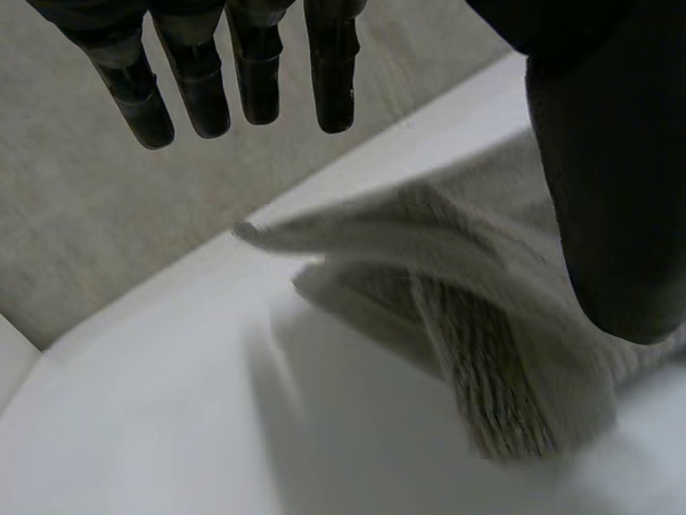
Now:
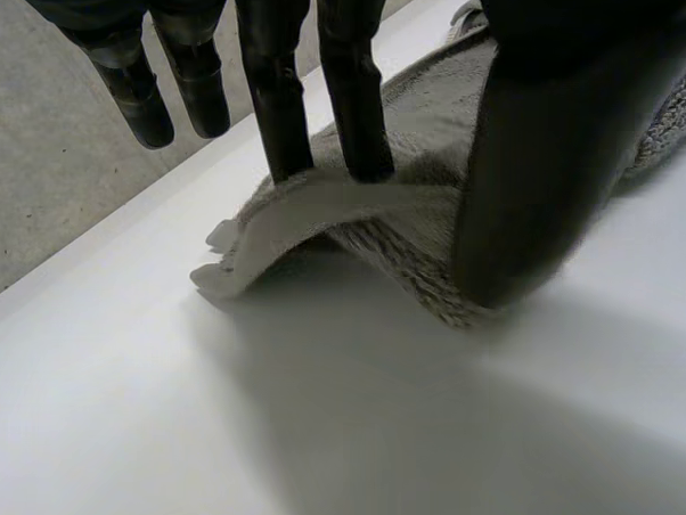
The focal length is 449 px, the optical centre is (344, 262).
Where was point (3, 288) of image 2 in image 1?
[262, 205]
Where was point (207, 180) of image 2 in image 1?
[480, 119]
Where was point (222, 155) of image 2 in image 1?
[476, 101]
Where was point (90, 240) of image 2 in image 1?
[346, 170]
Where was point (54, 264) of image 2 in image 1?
[311, 188]
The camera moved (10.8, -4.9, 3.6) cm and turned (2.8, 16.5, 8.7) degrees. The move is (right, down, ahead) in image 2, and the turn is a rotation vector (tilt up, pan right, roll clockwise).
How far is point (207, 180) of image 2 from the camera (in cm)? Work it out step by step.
Same point in image 1: (480, 119)
Lens distortion: small
Without the rotation = (480, 119) rotated by (-2.8, -16.5, -8.7) degrees = (326, 139)
Disparity in x = 326 - 207 = 119 px
Pixels from centre = 326 - 344 = -18 px
Depth = (focal length * move right - pixels from centre * move ahead) / disparity = (449 * 10.8 - (-18) * 3.6) / 119 = (4849.2 - (-64.8)) / 119 = 4914 / 119 = 41.3 cm
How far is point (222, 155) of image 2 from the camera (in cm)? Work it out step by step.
Same point in image 1: (476, 101)
Lens distortion: small
Without the rotation = (476, 101) rotated by (-2.8, -16.5, -8.7) degrees = (320, 123)
Disparity in x = 320 - 222 = 98 px
Pixels from centre = 320 - 344 = -24 px
Depth = (focal length * move right - pixels from centre * move ahead) / disparity = (449 * 10.8 - (-24) * 3.6) / 98 = (4849.2 - (-86.4)) / 98 = 4935.6 / 98 = 50.4 cm
